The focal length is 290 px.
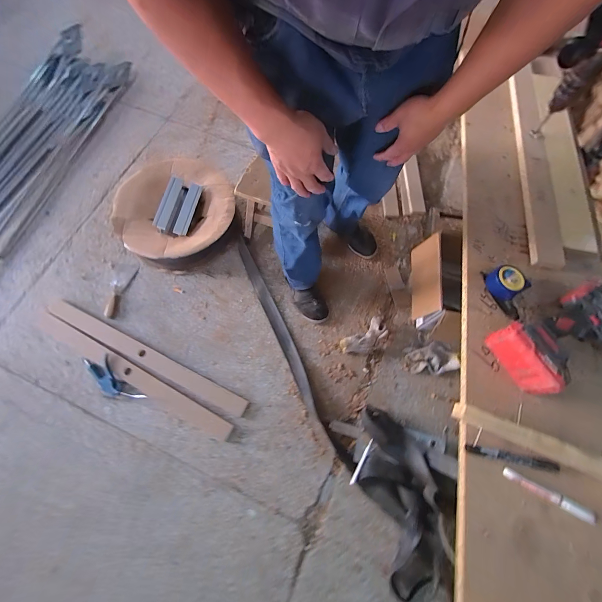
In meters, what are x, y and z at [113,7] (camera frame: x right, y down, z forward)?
(-1.045, -1.633, 1.619)

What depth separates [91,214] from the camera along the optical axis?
3.737ft

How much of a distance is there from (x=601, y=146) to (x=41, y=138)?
6.172 ft

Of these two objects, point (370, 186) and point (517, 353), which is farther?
point (370, 186)

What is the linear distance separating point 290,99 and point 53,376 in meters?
1.045

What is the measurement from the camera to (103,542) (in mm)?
778

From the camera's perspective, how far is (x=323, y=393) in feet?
3.002

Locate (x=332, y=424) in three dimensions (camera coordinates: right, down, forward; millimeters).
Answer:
(97, 373, 882)

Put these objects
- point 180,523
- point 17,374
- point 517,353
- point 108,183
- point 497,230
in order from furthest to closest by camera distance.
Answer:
point 108,183 > point 17,374 > point 180,523 > point 497,230 > point 517,353

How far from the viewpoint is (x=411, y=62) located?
17.31 inches

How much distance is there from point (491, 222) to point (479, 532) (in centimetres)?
56.6

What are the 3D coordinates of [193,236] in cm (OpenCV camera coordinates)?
(-35.8, -21.6, 97.2)

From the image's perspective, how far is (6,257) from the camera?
1056 millimetres

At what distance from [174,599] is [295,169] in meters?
1.040

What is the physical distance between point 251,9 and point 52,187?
1260 mm

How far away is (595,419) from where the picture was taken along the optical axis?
0.486 m

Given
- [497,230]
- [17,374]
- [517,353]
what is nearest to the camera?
[517,353]

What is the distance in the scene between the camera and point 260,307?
101.2 cm

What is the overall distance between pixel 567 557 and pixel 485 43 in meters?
0.719

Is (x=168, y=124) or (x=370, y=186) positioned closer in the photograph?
(x=370, y=186)

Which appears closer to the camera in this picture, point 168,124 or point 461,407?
point 461,407

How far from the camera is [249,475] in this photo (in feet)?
2.767

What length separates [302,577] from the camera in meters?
0.769
